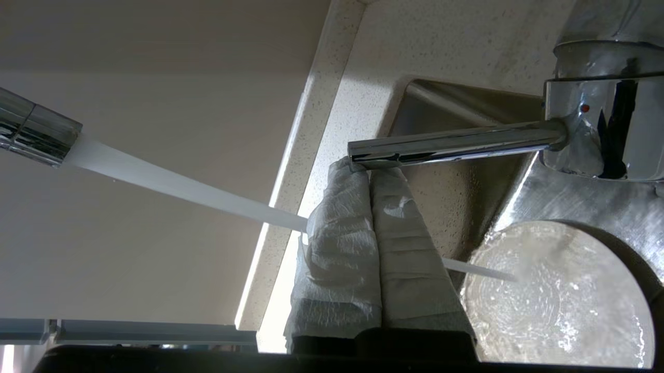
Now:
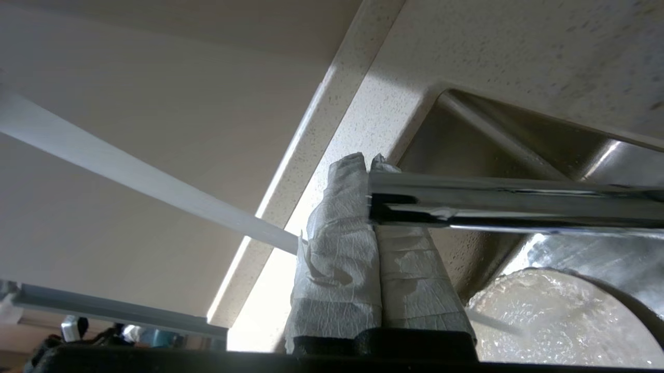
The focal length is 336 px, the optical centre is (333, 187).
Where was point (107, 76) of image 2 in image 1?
[114, 119]
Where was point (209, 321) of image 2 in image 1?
[238, 327]
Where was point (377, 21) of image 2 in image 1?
[343, 30]
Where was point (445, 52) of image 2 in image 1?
[405, 49]
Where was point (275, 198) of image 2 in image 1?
[280, 203]
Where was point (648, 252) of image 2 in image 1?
[606, 188]
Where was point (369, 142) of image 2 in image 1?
[354, 137]
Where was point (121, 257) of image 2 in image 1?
[149, 281]
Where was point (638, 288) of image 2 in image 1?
[602, 220]
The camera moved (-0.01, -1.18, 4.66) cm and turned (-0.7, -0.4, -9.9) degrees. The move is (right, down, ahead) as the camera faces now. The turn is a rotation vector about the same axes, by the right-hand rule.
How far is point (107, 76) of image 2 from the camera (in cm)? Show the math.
In image 1: (114, 119)
Lens distortion: small
Without the rotation = (114, 119) rotated by (0.7, 0.4, 9.9) degrees = (132, 79)
Shift in x = 132 - 107 = 25 px
Pixels from centre = 132 - 333 = -201 px
Depth = (focal length * move right - pixels from centre * move ahead) / shift = (336 * (-0.01) - (-201) * 4.66) / 25 = (-3.36 - (-936.66)) / 25 = 933.3 / 25 = 37.3 cm
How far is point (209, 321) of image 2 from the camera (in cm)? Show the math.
In image 1: (238, 327)
Lens distortion: small
Without the rotation = (238, 327) rotated by (0.7, 0.4, 9.9) degrees = (219, 304)
Shift in y = 304 - 321 = -17 px
Pixels from centre = 304 - 187 = 117 px
Depth = (focal length * move down - pixels from centre * move ahead) / shift = (336 * (-1.18) - 117 * 4.66) / (-17) = (-396.48 - 545.22) / (-17) = -941.7 / (-17) = 55.4 cm
